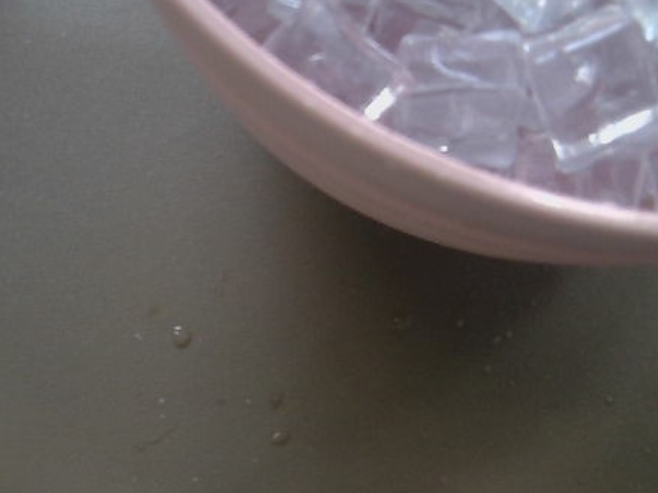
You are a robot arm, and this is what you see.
Q: What's the camera's distance to the spot at pixel x=77, y=151?
A: 7.4 inches.
Q: Estimate the camera's range to the spot at pixel x=637, y=339.
A: 7.6 inches.
Q: Find the distance between the spot at pixel x=294, y=374 and the camera.
A: 7.2 inches.
Q: Between the spot at pixel x=637, y=339 and the spot at pixel x=593, y=461, what's the distance?
A: 1.4 inches.
